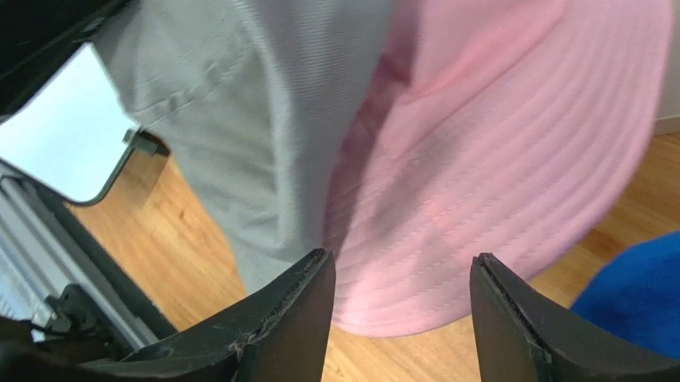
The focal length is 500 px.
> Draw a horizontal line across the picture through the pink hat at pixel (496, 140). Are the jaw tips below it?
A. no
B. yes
B.
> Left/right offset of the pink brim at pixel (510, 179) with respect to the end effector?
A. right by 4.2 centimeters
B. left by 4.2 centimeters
A.
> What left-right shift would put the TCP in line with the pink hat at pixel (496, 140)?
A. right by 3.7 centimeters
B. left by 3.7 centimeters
A.
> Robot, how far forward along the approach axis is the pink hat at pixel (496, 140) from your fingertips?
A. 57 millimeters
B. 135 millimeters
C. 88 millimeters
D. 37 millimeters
A.
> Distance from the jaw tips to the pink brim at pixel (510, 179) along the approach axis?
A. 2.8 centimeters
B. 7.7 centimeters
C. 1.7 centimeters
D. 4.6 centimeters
D.
